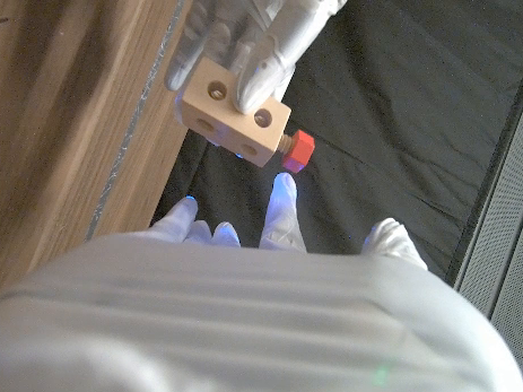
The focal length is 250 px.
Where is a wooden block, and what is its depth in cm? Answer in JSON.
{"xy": [247, 133], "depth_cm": 15.5}
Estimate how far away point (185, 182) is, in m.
0.594
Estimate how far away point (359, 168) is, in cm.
66.8
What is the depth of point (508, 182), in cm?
128.1
